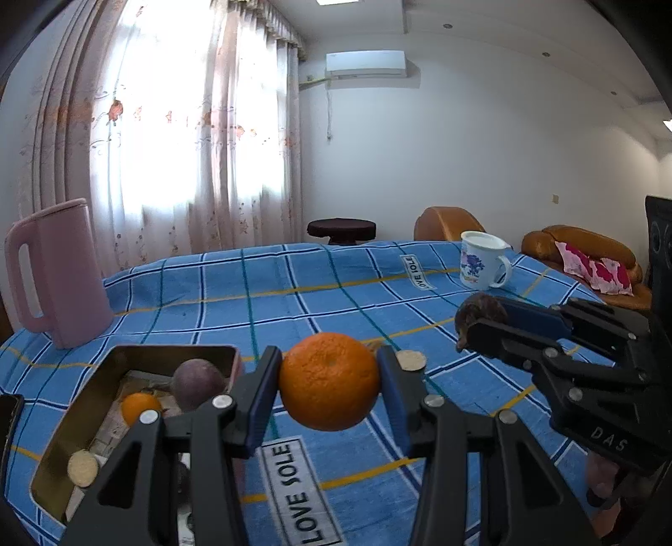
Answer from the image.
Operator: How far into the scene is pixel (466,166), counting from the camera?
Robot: approximately 206.0 cm
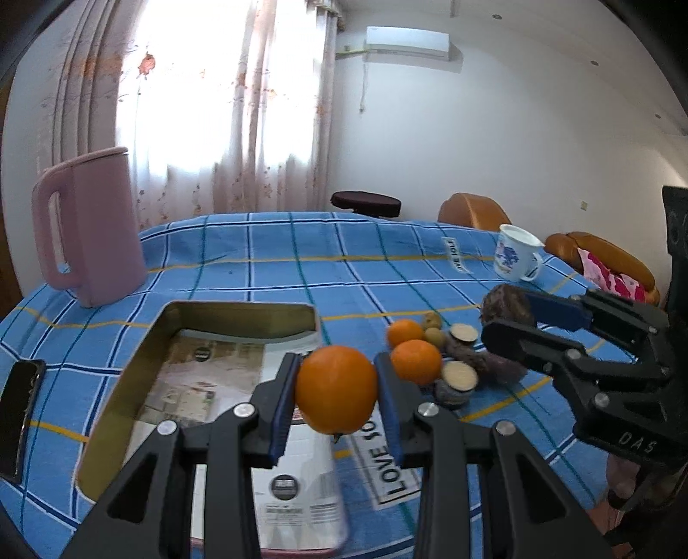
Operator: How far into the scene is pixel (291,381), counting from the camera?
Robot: approximately 9.8 cm
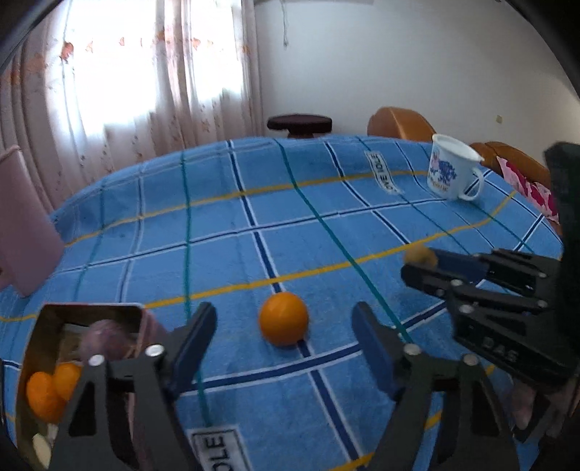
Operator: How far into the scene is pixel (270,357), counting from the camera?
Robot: approximately 13.9 cm
